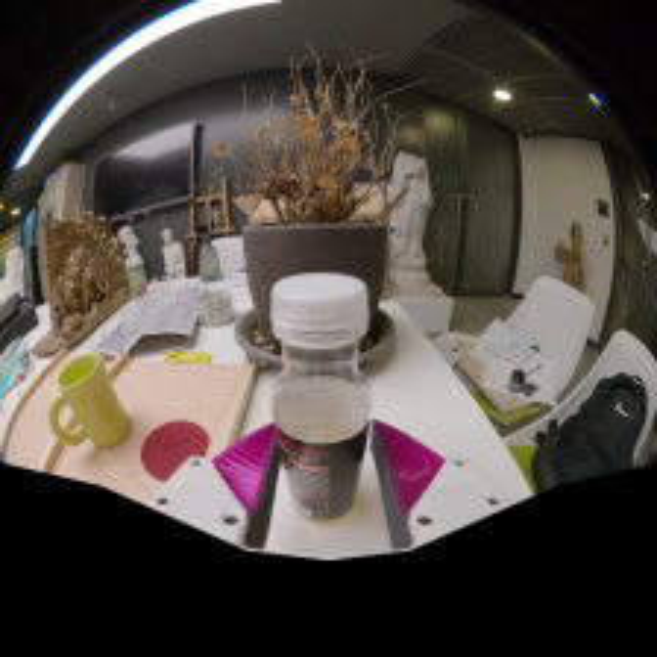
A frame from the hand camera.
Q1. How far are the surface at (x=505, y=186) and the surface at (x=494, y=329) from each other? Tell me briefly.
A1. Just about 2.93 meters.

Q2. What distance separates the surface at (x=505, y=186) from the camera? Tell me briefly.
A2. Estimated at 2.42 meters.

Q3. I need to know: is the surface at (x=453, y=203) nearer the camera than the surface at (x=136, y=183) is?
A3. No.

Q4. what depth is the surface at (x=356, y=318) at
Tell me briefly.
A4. Looks like 0.09 meters.

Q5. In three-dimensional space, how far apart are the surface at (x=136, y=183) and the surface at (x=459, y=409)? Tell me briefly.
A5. Somewhere around 3.05 meters.

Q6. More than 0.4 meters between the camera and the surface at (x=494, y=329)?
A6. Yes.

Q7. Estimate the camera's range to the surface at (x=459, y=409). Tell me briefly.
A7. 0.29 meters from the camera.

